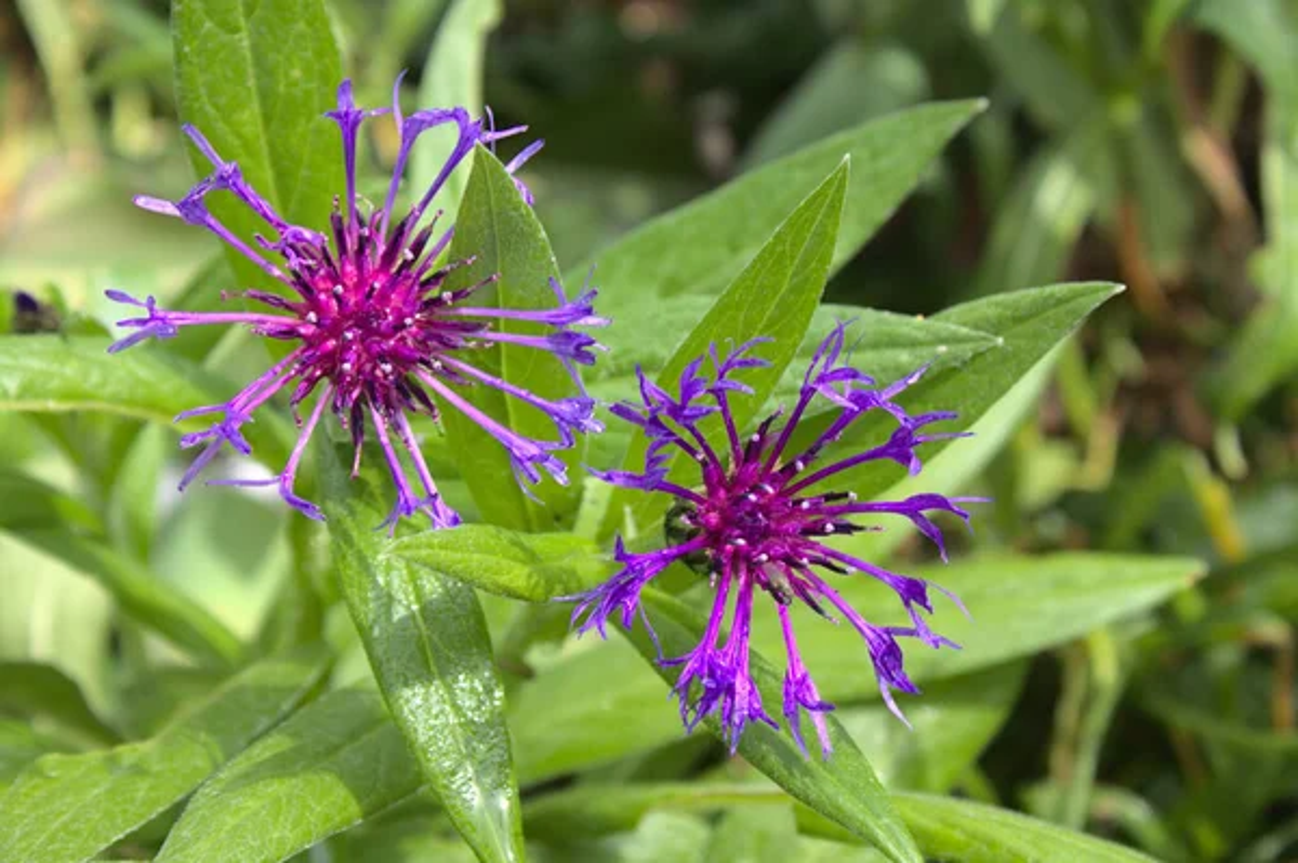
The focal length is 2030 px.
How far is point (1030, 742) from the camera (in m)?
0.370
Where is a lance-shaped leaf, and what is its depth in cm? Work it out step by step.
Pixel: (515, 364)
Opposite edges: (494, 156), (520, 528)
Size in the image = sqrt((520 - 494)^2 + (528 - 156)^2) = 373 px
True size ≈ 4.0 cm
Depth = focal length * true size / size in the image = 2030 * 4.0 / 373 = 21.8 cm
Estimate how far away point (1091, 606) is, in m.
0.291
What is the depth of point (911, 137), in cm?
26.0
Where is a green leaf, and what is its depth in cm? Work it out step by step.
Pixel: (996, 615)
Opposite edges: (753, 645), (1203, 567)
Size in the image = sqrt((1203 - 753)^2 + (645 - 567)^2) = 457 px
True size ≈ 6.6 cm
Depth = focal length * true size / size in the image = 2030 * 6.6 / 457 = 29.3 cm
